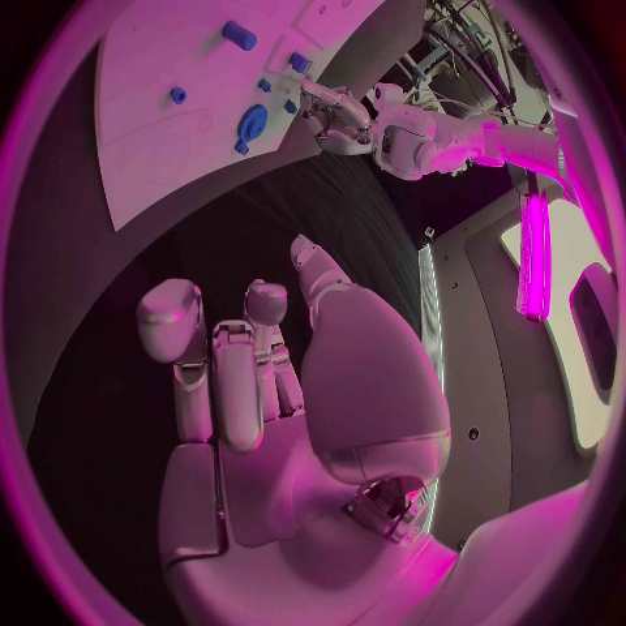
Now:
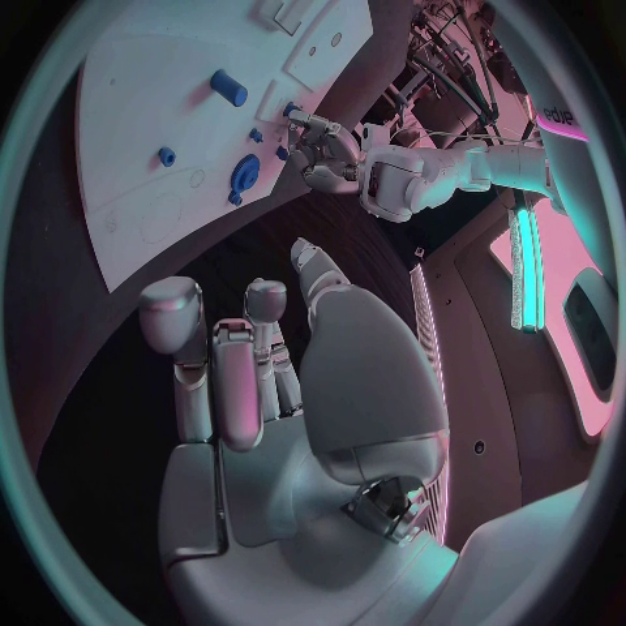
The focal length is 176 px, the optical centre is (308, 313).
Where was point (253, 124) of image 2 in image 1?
[262, 74]
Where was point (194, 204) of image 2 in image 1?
[202, 148]
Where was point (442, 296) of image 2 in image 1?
[449, 279]
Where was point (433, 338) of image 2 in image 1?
[437, 320]
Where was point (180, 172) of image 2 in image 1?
[190, 114]
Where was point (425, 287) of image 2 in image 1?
[433, 269]
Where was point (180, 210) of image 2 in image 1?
[187, 153]
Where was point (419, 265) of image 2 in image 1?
[428, 245]
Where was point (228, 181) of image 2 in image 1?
[236, 129]
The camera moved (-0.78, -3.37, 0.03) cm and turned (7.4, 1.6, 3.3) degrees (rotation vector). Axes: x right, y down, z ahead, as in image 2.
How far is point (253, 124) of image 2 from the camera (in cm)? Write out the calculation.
Match in image 1: (262, 74)
Lens distortion: too large to triangulate
Estimated depth ≈ 19.2 cm
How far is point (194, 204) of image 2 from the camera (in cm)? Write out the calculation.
Match in image 1: (202, 148)
Lens distortion: too large to triangulate
Estimated depth ≈ 20.9 cm
